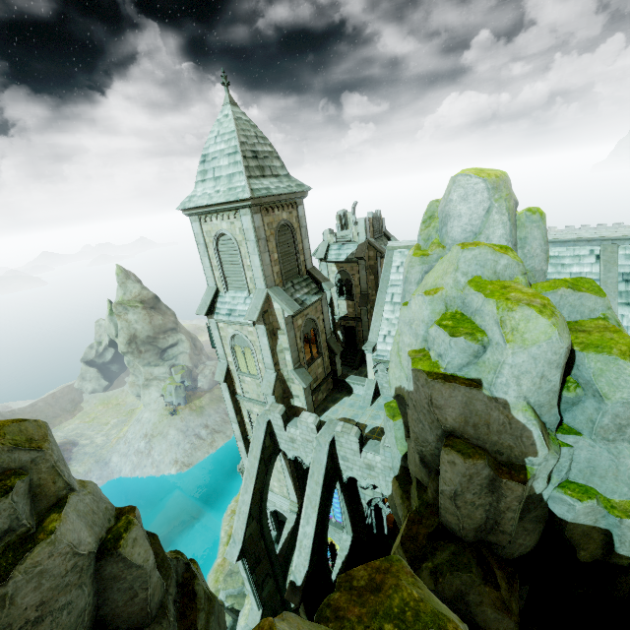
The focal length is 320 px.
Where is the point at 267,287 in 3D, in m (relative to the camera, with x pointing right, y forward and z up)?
(-2.68, 17.67, 1.52)

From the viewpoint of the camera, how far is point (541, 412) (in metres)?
8.16

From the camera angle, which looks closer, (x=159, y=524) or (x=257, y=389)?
(x=257, y=389)

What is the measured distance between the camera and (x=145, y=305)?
6819 cm

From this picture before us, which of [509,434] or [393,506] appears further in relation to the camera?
[393,506]

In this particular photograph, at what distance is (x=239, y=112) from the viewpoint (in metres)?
17.4

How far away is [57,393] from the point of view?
76250mm

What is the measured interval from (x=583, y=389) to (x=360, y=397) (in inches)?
582

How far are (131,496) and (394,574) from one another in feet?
210

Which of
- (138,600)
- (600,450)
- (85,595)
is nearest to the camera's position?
(85,595)

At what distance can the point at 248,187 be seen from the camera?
15.8 meters

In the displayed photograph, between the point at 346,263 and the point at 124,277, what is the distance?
2265 inches

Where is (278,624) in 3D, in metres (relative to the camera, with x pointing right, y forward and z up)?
(-0.44, 3.77, -3.71)

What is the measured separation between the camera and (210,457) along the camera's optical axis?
58.7m

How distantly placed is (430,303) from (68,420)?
292ft

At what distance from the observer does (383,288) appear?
22359 millimetres

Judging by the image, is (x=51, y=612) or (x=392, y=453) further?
(x=392, y=453)

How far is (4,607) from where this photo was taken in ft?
10.4

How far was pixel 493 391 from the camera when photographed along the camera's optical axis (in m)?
7.94

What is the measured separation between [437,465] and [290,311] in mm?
10231

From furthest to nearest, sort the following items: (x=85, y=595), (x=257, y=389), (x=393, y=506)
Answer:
(x=257, y=389)
(x=393, y=506)
(x=85, y=595)

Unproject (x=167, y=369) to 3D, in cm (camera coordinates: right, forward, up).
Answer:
(-3156, 6756, -1172)

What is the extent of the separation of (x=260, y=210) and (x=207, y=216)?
347 centimetres
